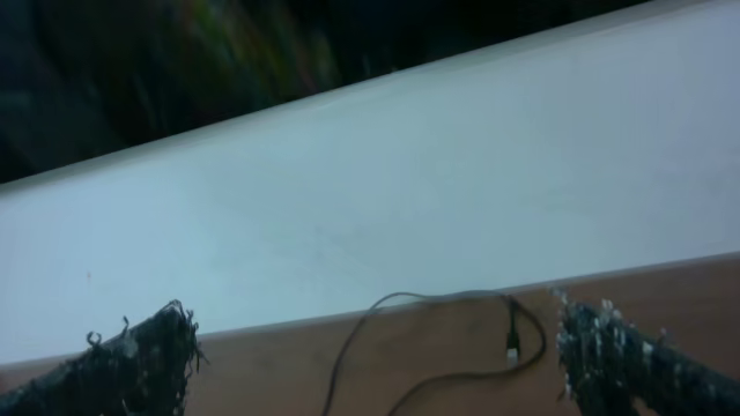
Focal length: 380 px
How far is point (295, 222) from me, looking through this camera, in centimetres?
About 64 cm from the camera.
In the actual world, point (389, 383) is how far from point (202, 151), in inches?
They're about 18 in apart.
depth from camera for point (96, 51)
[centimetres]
Roughly 68 cm from the viewpoint.
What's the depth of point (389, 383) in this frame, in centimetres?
Roughly 49 cm from the viewpoint.
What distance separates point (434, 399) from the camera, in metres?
About 0.45 m from the camera.
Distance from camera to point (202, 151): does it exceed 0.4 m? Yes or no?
Yes
